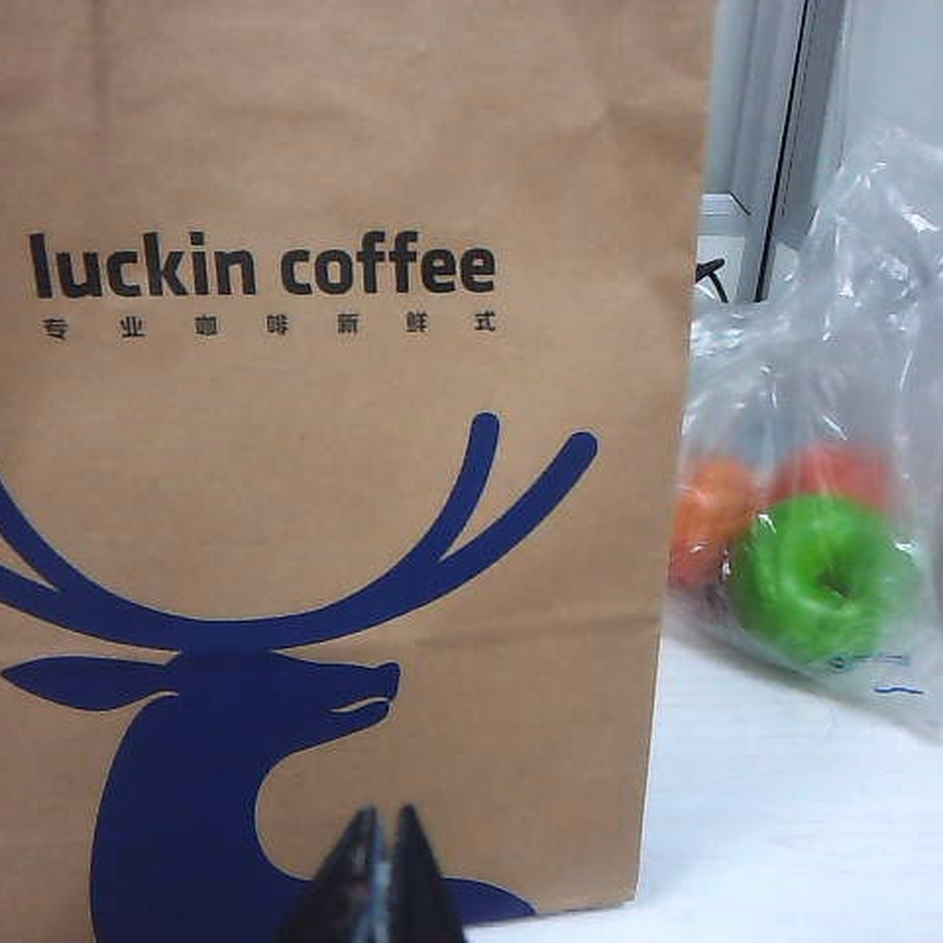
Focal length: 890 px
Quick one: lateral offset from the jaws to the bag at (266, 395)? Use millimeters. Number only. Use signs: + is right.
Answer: -45
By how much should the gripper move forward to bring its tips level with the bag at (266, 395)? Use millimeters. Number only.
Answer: 133
